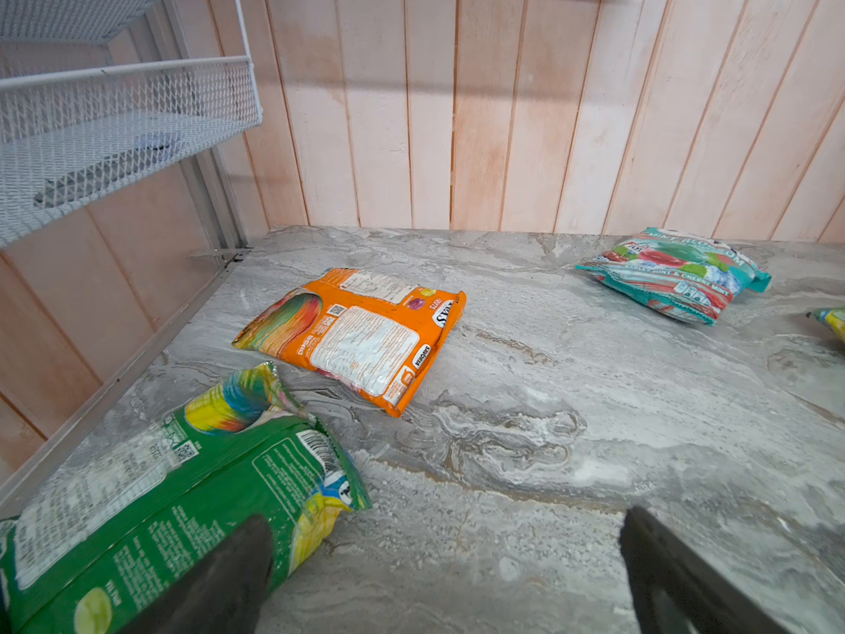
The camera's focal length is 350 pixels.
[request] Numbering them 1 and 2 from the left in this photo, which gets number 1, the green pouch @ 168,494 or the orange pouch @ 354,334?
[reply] the green pouch
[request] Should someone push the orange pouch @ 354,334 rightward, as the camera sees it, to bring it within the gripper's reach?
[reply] yes
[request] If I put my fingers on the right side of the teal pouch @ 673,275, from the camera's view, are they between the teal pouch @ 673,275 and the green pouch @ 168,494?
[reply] no
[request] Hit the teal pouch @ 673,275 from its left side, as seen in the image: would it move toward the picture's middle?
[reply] no
